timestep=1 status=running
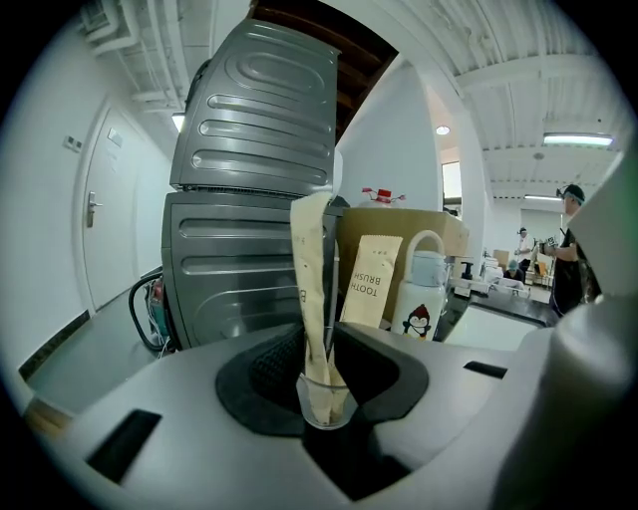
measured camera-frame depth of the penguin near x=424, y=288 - 216 millimetres
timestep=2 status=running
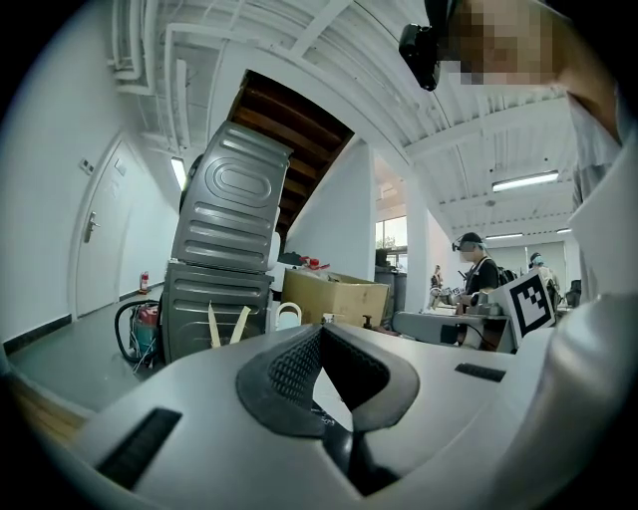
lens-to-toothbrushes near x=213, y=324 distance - 326 millimetres
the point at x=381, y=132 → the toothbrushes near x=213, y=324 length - 1993 millimetres
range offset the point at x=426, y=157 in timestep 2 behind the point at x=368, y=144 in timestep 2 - 259 millimetres
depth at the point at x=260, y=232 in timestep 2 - 768 millimetres
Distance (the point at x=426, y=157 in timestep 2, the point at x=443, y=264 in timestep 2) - 3767 millimetres
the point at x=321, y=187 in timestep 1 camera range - 460 millimetres
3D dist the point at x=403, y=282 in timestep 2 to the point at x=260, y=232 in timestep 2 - 1793 millimetres
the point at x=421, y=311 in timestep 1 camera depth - 214 millimetres
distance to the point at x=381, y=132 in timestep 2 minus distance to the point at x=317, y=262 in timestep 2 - 292 millimetres
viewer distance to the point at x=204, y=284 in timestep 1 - 333 millimetres
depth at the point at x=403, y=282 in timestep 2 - 1782 millimetres
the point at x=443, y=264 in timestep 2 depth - 4033 millimetres
